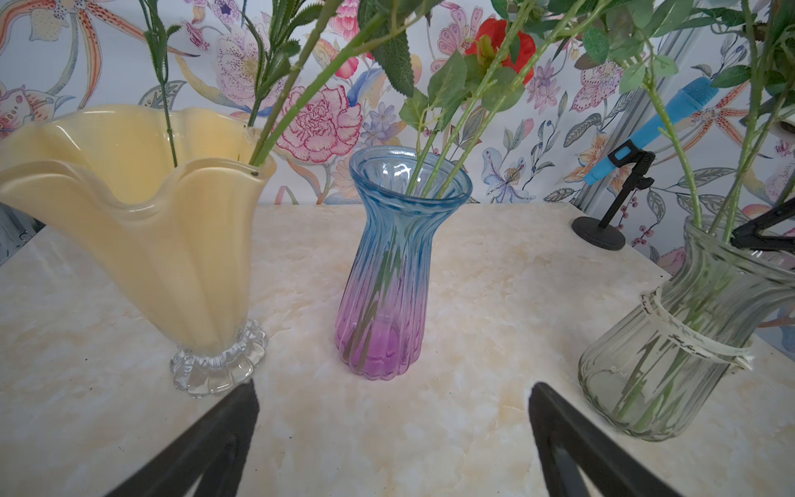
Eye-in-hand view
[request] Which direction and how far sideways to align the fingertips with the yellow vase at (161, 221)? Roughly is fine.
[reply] 13 cm to the left.
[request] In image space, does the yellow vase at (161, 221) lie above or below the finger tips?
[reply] Above.
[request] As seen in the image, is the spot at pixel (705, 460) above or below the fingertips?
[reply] Below.
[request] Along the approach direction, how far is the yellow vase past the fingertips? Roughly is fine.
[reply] 8 cm.
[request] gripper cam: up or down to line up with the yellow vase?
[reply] Up.
